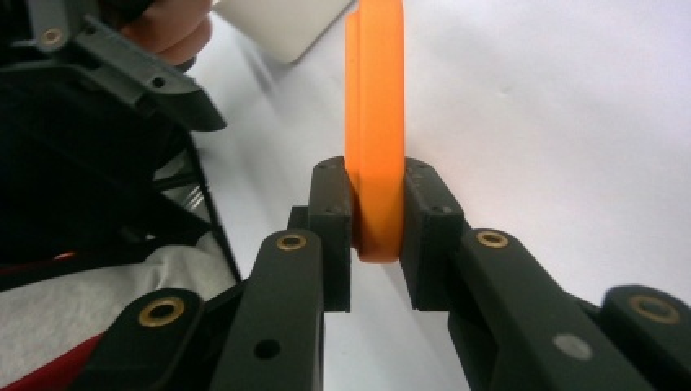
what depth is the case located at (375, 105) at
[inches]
3.2 inches.
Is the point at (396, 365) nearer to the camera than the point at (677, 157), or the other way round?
The point at (677, 157).
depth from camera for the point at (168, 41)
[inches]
8.3 inches.
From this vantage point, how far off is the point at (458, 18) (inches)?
10.3 inches.
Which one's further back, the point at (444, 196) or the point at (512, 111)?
The point at (512, 111).
